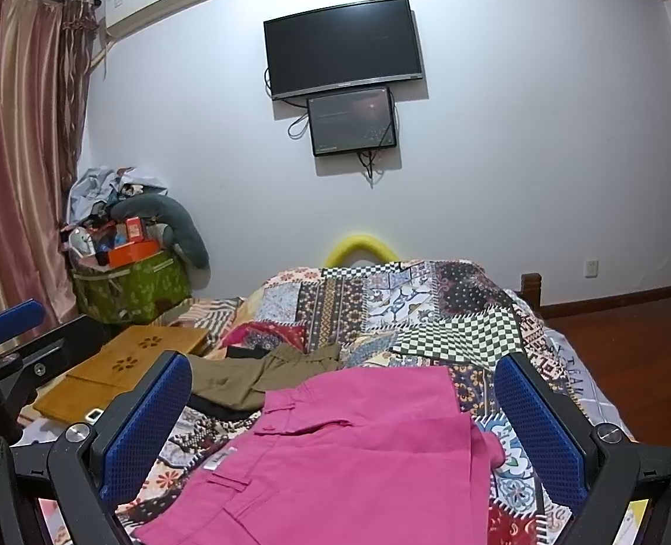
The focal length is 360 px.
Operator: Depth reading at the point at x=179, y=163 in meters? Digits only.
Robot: 1.88
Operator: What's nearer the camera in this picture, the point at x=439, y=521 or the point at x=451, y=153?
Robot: point at x=439, y=521
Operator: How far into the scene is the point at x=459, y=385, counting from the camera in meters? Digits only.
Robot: 0.58
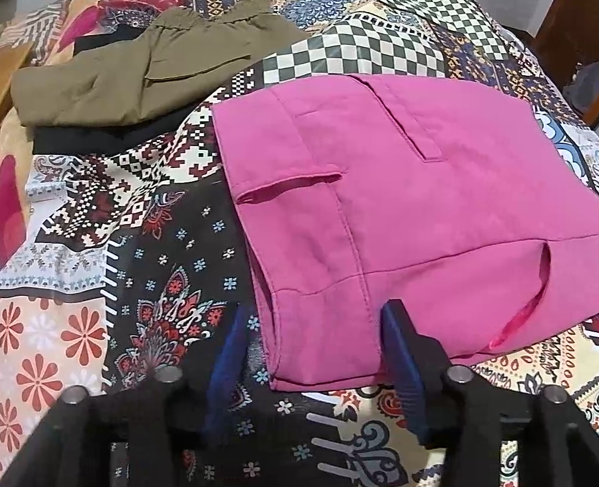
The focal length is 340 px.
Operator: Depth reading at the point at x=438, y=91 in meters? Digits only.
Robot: 0.21
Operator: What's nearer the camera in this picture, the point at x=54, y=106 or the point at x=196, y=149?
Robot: point at x=196, y=149
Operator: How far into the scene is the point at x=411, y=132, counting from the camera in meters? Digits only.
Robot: 0.17
